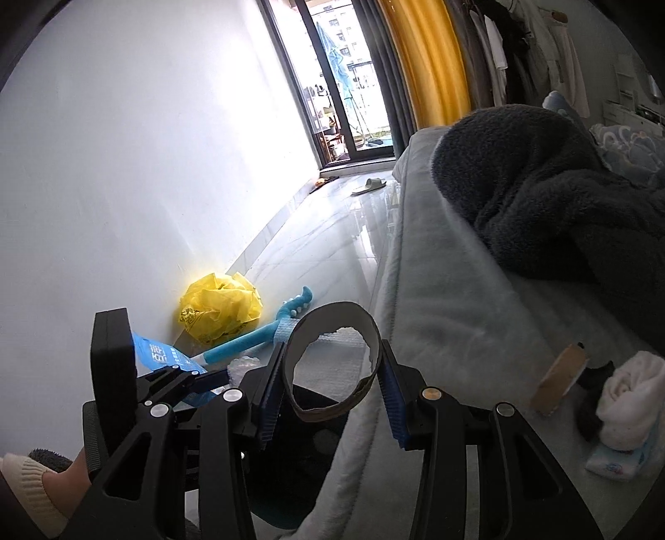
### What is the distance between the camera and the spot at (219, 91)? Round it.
approx. 40 inches

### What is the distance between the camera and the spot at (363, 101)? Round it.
approx. 71 inches

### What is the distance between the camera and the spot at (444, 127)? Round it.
approx. 34 inches

